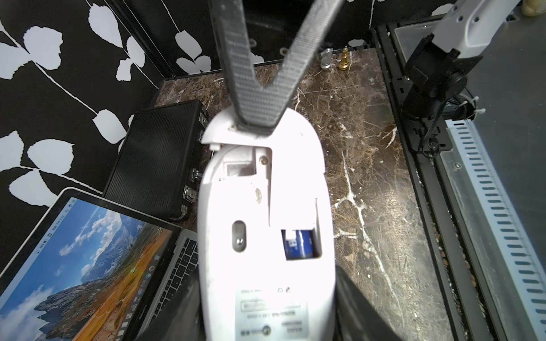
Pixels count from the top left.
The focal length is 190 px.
Q1. Need the closer of the wireless mouse near (266,207) and the spot at pixel (481,171) to the camera.
A1. the wireless mouse near (266,207)

Q2. Need the closer of the spot at pixel (262,159) and the spot at pixel (404,31) to the camera.
A2. the spot at pixel (262,159)

Q3. Need the closer of the spot at pixel (167,247) and the spot at pixel (380,315) to the camera.
A3. the spot at pixel (380,315)

